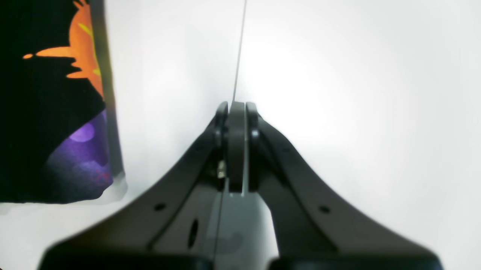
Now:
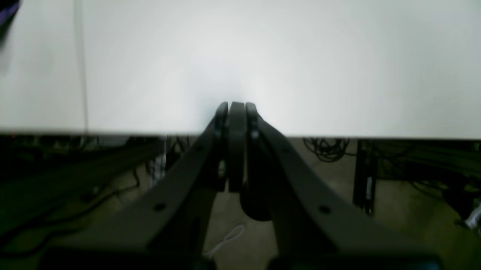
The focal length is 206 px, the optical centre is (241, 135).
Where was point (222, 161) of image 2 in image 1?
on the gripper
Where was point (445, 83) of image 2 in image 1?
out of view
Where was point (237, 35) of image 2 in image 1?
hidden
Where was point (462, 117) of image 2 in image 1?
out of view
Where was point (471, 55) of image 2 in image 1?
out of view
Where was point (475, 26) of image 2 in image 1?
out of view
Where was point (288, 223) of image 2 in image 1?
on the gripper
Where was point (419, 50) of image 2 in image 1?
out of view
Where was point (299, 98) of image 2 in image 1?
out of view
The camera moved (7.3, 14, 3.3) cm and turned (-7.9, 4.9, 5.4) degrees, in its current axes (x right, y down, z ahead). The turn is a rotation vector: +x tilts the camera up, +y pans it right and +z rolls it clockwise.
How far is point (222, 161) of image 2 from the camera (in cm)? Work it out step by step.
Same point in image 1: it moves with the camera, so can't triangulate
Depth by eye ≈ 9.5 cm
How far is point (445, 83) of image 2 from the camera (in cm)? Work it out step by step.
Same point in image 1: out of view, so can't triangulate
Depth by eye ≈ 17.6 cm
